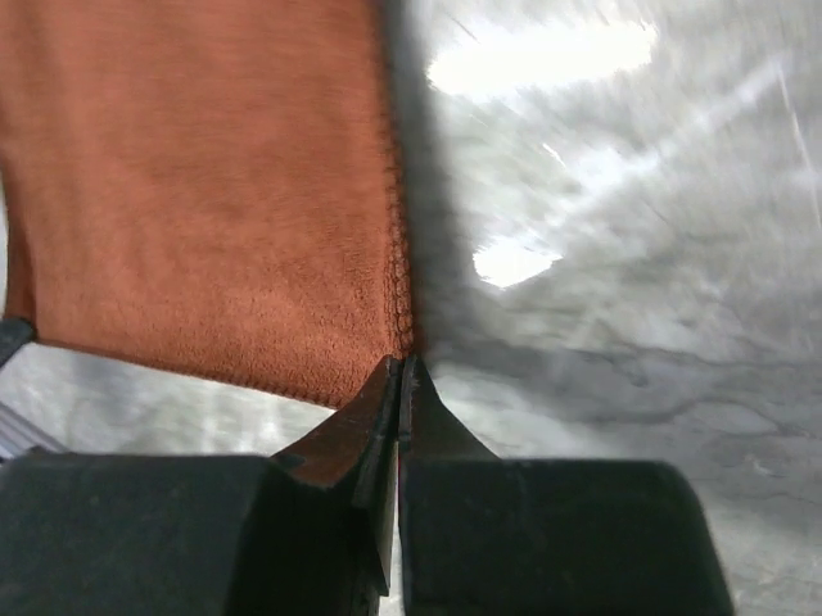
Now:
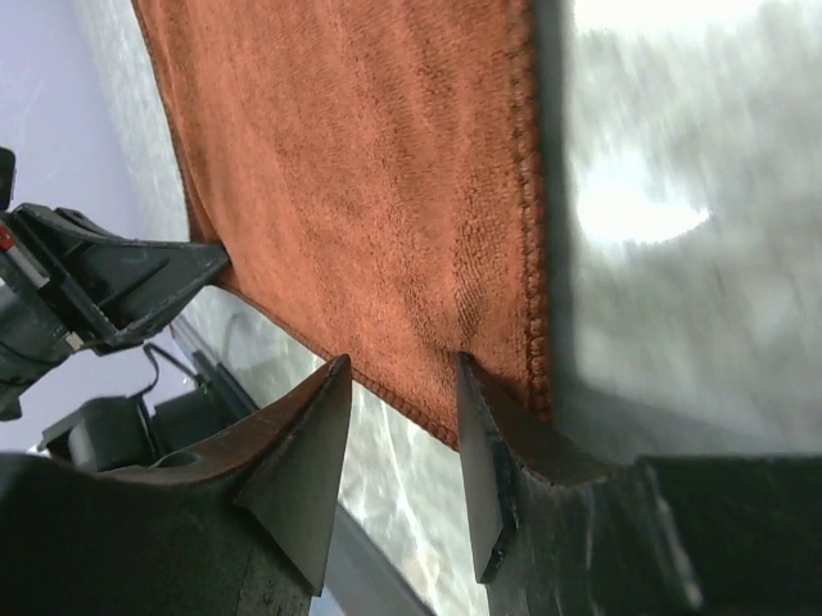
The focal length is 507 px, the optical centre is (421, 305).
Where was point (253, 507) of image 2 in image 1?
on the gripper
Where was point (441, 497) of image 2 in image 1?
hidden
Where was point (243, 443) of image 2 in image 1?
on the gripper
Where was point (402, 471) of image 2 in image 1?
hidden
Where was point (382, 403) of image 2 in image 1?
hidden
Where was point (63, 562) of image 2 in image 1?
on the gripper
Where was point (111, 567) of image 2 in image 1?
on the gripper
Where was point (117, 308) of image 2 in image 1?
out of view
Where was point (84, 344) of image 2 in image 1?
out of view
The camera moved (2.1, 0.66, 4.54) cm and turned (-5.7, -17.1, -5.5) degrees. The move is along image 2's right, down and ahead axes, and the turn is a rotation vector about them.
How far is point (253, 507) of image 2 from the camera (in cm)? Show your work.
Match in image 1: it moves with the camera, so can't triangulate
Depth ≈ 6.8 cm
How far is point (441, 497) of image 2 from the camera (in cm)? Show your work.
Match in image 1: hidden, so can't triangulate
Depth ≈ 19.5 cm
